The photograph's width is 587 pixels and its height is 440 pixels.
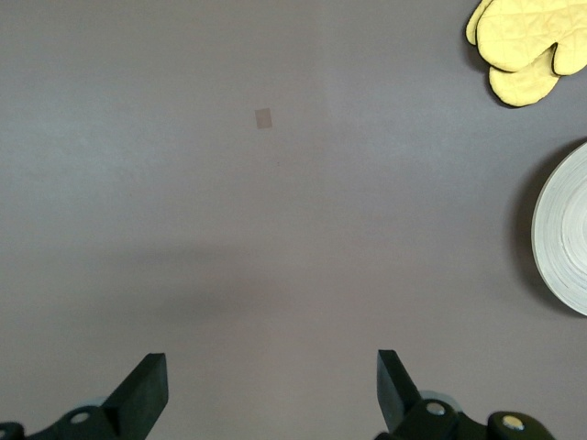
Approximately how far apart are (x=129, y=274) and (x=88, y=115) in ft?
0.88

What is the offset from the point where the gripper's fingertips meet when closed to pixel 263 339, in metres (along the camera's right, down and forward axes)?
(-0.045, 0.135, 0.442)

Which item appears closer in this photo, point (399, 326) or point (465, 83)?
point (465, 83)

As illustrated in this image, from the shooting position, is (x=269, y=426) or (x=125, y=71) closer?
(x=125, y=71)

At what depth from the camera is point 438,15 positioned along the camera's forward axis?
0.53 m

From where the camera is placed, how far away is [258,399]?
0.62m

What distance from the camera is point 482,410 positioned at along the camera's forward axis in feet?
2.00

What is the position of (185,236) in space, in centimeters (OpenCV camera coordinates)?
(-18.3, 2.0, 58.7)

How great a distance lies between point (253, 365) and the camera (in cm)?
61.3

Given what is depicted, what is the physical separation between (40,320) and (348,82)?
0.66 m

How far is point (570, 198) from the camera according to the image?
532mm

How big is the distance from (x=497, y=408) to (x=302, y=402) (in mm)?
338

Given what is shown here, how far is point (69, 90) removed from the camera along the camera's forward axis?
0.56 meters

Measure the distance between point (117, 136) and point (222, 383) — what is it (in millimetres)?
453

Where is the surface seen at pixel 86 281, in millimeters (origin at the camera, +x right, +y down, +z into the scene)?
(-359, 99, 604)

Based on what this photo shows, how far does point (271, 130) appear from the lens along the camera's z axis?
1.838 feet

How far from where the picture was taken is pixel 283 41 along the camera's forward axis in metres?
0.54

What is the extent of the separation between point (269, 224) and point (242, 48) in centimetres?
27.7

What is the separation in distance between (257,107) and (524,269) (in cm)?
50.4

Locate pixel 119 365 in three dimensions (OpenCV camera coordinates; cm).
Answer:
(-31.2, 24.9, 62.2)

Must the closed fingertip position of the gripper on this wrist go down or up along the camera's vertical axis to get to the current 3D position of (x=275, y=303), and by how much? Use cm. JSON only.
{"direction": "down", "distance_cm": 7.2}

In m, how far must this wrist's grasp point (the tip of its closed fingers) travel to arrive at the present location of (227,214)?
0.43

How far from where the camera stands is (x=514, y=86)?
1.721ft

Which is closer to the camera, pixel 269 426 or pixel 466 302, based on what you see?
pixel 466 302

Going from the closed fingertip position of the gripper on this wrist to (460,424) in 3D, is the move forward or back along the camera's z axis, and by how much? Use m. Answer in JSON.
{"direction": "back", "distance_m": 0.065}
